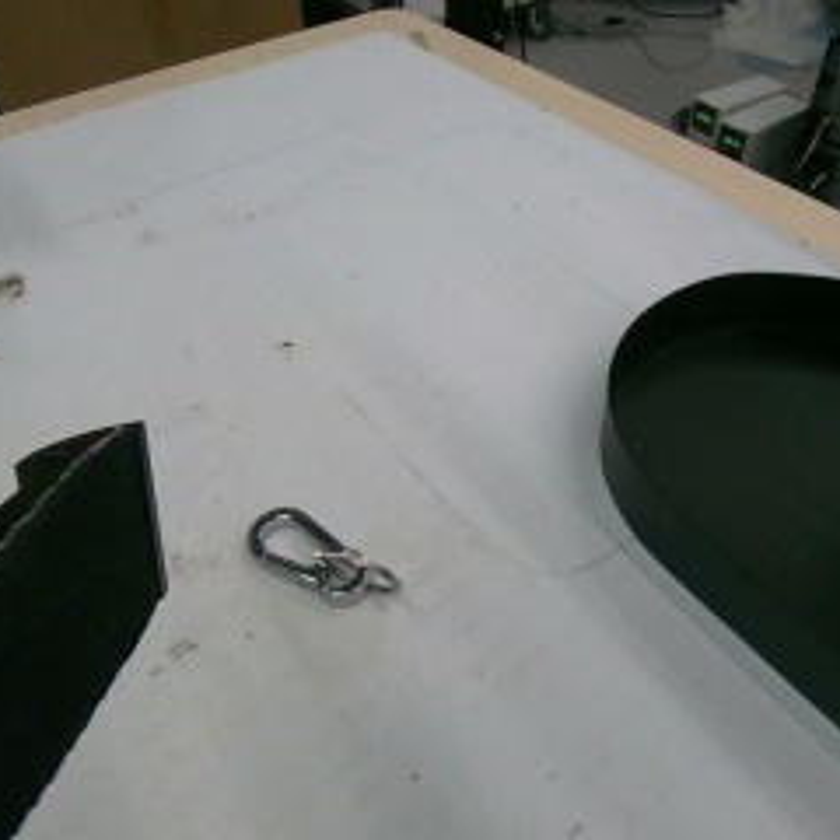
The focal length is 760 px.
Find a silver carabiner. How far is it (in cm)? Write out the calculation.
Location: (341, 575)
Endpoints: (305, 586), (336, 540)
Size in the image = √((336 - 305)² + (586 - 540)²) = 55 px
Physical size ≈ 1.9 cm
Depth = focal length × physical size / size in the image = 760 × 1.9 / 55 = 26.3 cm
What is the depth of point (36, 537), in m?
0.069
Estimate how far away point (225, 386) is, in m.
0.320
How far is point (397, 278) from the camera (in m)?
0.369
